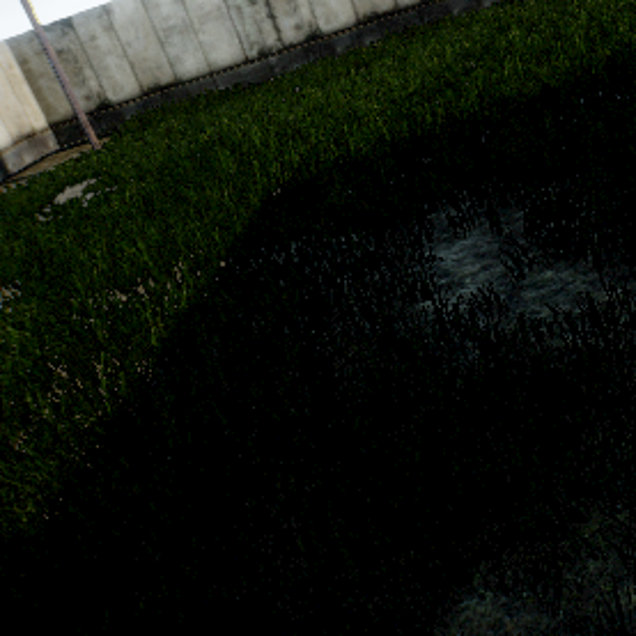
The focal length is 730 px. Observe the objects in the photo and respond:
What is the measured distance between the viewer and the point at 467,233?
6.83m

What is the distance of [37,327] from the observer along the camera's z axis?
25.8ft

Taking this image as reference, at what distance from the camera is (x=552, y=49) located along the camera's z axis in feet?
39.2

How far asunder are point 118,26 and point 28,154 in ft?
15.9

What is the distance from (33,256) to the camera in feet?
34.3

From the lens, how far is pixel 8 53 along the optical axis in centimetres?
2359

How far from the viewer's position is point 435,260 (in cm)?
642

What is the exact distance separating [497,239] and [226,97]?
16959 millimetres

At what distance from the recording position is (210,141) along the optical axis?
15.1 metres

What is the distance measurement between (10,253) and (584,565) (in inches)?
398

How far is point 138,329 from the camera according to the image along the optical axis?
282 inches

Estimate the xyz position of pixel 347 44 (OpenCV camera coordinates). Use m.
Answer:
(0.97, -8.37, 21.74)

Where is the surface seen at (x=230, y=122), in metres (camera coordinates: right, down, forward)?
(-1.86, -4.35, 16.16)

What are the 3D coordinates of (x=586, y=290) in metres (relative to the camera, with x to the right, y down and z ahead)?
(1.95, -0.21, 5.12)

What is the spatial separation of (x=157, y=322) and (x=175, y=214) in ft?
13.9

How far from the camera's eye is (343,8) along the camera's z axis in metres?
21.3
